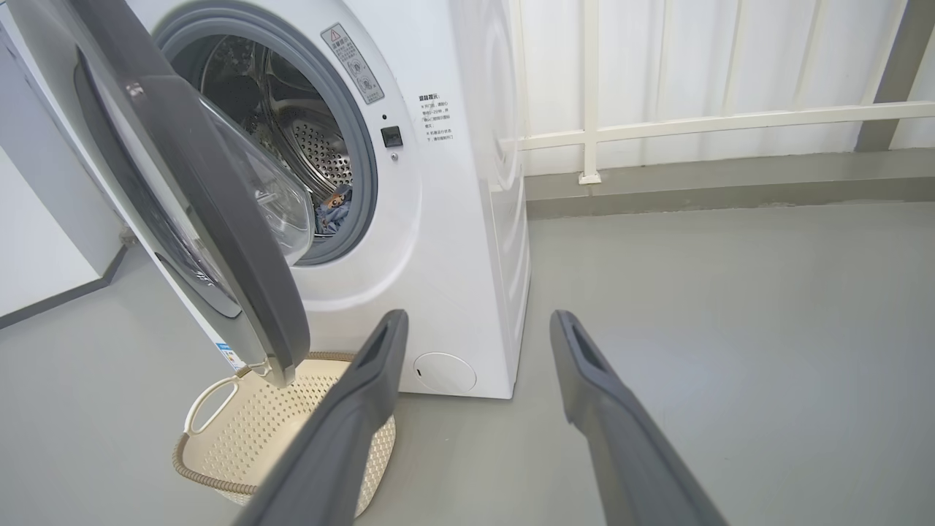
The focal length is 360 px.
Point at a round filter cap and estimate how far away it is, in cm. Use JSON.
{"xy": [444, 372], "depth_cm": 56.9}
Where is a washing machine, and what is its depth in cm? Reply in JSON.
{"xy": [452, 219], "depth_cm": 42.1}
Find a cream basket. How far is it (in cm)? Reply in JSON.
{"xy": [212, 467], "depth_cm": 50.9}
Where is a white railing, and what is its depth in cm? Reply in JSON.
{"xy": [658, 123], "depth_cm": 107.4}
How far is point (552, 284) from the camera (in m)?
0.881
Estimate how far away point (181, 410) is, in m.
0.707
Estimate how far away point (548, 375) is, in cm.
62.9
